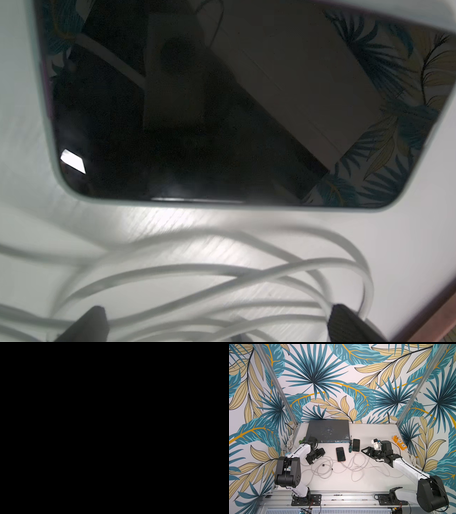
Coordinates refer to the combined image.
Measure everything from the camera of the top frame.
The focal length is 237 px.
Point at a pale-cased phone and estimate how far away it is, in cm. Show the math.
Location: (245, 90)
Edges: (42, 82), (449, 95)
Size in pixels = √((449 - 42)² + (95 - 82)²) = 407 px
Real size ≈ 15.9 cm
Depth = focal length × real size / size in pixels = 237 × 15.9 / 407 = 9.3 cm
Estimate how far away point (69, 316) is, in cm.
12.1
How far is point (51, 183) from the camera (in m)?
0.092
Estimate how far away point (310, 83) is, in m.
0.089
